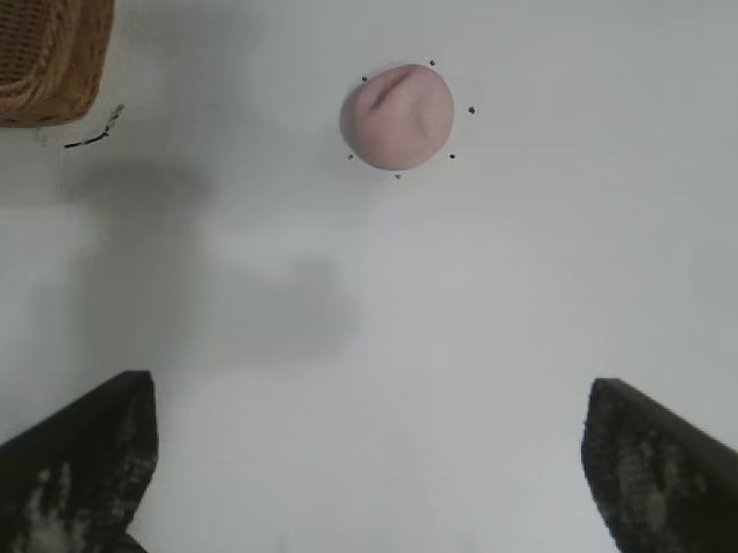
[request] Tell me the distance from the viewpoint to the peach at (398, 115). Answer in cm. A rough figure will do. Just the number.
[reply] 36
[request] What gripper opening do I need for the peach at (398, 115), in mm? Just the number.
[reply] 76
